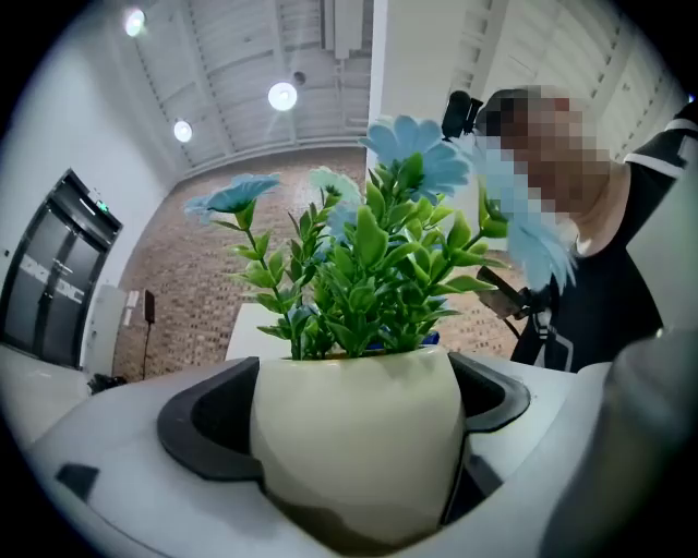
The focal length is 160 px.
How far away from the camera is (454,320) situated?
157.7 centimetres

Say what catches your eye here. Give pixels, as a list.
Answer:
- pot (356, 436)

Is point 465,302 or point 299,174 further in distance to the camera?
point 299,174

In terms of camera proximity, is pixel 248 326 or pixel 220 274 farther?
pixel 220 274

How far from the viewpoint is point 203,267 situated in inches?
72.49

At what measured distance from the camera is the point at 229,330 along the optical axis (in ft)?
4.90

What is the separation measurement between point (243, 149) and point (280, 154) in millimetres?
1478

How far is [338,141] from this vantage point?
350.6 cm

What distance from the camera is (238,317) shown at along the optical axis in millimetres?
1494

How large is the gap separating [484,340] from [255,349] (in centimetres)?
234.5

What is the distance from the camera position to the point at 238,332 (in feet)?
4.58

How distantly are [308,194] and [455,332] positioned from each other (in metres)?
2.80

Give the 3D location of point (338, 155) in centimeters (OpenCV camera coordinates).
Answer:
(-33.4, -268.1, 315.0)

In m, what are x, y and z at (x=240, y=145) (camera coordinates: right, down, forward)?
(-3.142, -3.653, 3.315)

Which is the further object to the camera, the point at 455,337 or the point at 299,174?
the point at 299,174

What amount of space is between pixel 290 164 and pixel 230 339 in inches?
135.11

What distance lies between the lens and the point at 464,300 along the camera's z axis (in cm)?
168.7

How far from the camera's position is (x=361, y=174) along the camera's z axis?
2.76 meters
